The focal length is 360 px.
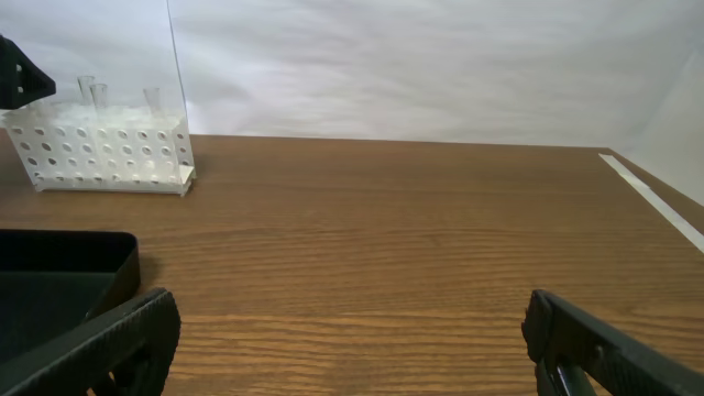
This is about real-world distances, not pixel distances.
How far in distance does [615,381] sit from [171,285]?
34.0 centimetres

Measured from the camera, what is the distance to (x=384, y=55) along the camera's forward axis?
56.4 centimetres

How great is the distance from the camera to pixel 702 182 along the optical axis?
1.784 ft

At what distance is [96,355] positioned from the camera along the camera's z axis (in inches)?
2.79

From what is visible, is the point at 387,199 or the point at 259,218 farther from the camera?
the point at 387,199

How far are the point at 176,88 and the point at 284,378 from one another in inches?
19.26

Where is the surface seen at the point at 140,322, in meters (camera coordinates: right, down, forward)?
(-0.049, 0.028, 0.084)

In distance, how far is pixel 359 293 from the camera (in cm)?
33.5

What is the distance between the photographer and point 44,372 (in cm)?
6.1

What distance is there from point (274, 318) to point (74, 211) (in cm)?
28.9

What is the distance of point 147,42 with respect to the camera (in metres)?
0.528

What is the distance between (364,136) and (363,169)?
0.374ft

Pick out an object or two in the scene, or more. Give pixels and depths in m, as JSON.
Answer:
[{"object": "pale strip", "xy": [655, 198], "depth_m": 0.532}, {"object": "rack", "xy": [105, 154], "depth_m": 0.426}]

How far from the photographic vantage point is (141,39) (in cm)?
52.4

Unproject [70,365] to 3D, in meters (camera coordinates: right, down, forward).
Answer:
(-0.051, 0.030, 0.065)

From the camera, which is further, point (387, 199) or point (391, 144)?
point (391, 144)

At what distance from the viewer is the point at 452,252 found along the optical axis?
39.5 cm

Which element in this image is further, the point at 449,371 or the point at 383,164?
the point at 383,164
